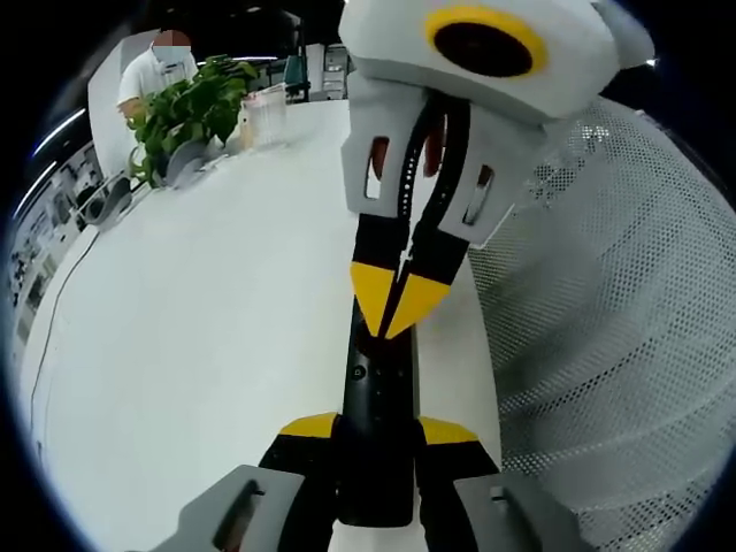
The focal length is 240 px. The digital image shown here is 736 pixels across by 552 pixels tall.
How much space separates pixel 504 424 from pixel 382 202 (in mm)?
149

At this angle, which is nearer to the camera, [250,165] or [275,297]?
[275,297]

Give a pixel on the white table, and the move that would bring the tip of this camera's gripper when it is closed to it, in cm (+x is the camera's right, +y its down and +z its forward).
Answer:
(208,321), offset (-13.3, -3.1, 3.1)

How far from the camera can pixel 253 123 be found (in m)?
0.335

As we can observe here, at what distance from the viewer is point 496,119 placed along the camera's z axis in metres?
0.066

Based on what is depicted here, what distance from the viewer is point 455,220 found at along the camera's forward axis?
0.319 ft

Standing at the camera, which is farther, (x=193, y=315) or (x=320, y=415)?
(x=193, y=315)

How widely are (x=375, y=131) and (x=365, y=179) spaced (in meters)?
0.021

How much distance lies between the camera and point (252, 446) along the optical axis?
0.107 meters

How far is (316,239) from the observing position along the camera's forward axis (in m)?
0.215

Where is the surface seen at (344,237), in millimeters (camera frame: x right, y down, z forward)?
(-34, -55, 219)

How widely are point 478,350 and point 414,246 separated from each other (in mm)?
90

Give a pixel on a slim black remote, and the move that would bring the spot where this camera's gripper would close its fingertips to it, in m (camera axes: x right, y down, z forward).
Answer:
(375, 392), offset (-0.001, 0.002, 0.002)

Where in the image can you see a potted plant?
(189,109)

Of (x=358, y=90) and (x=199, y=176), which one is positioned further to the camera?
(x=199, y=176)

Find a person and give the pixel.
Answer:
(155, 62)

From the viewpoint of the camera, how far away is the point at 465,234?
0.329 ft

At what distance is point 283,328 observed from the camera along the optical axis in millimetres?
157

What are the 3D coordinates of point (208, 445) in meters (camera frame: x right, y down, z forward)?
(-0.107, 0.092, 0.101)

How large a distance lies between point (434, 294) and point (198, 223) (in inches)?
11.81

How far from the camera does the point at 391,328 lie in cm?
13.5
